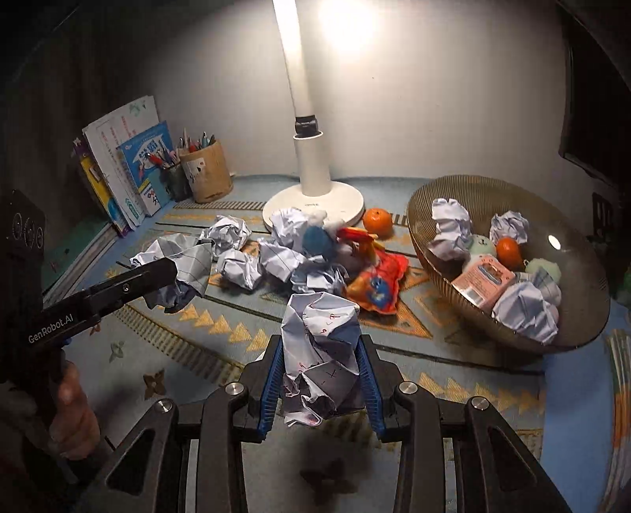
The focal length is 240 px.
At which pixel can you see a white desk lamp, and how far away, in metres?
(313, 197), 0.371 metres

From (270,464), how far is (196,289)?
0.472 feet

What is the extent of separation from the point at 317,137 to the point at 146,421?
0.35 meters

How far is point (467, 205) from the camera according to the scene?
0.896 feet

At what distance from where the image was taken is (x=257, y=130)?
0.40 meters

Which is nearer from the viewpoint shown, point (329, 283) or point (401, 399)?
point (401, 399)

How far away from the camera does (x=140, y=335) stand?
245mm

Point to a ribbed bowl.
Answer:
[441,272]

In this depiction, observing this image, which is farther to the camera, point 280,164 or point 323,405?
point 280,164

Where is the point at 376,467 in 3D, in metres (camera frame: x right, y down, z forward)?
(0.043, 0.137, 0.135)

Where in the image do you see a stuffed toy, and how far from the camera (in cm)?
(315, 239), 21.8 cm

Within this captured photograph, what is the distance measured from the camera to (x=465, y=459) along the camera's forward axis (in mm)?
50

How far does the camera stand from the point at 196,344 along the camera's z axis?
0.753ft

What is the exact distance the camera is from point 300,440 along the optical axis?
15.8 centimetres

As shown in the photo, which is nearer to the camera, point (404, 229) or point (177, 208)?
point (404, 229)

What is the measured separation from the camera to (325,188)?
14.24 inches

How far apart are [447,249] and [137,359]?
367mm

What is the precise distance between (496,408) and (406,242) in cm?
22.1

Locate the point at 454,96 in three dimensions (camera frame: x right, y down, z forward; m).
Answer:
(0.197, -0.265, 0.234)

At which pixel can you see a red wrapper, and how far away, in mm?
(374,284), 216 mm

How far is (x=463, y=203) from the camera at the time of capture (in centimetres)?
27.1
